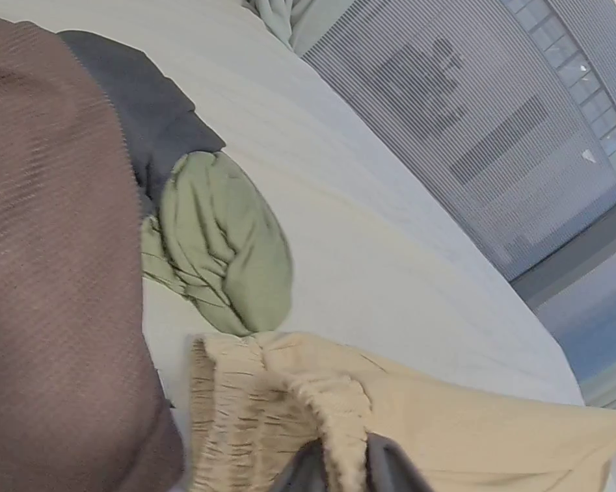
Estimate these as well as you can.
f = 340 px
Question: Does the surface at (x=402, y=223) lie farther from the camera than the surface at (x=320, y=214)? Yes or no?
Answer: Yes.

Question: The surface at (x=179, y=268): less than 9 centimetres from camera? Yes or no?
Answer: No.

Question: Tell me how far into the scene the surface at (x=382, y=242) sits, measured from the camera. Reply in plain English.
Answer: Its depth is about 44.9 centimetres.

Question: Which of these is closer to the viewer: the surface at (x=598, y=147) or the surface at (x=155, y=26)? Reply in plain English.
Answer: The surface at (x=155, y=26), I think.

Question: how far between the surface at (x=320, y=214) and the surface at (x=382, y=242)
Reply in plain English.
Answer: Just about 11.9 centimetres.

Question: How far does the camera sit from the surface at (x=575, y=188)? Reply in plain English.
Answer: Maybe 110.9 centimetres.

